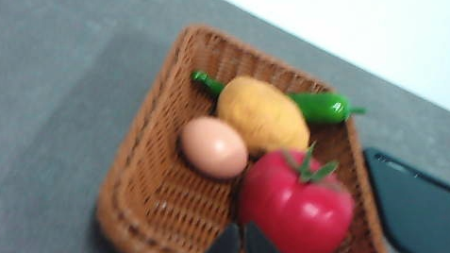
Q1. Working leftmost-first in the camera view, which should be grasped before the other, the tomato at (x=292, y=197) or the egg at (x=212, y=146)?
A1. the egg

Q2. Suppose a calibration error shifted a marker from the egg at (x=212, y=146) to the tomato at (x=292, y=197). In which direction is the shift, right or left?
A2. right

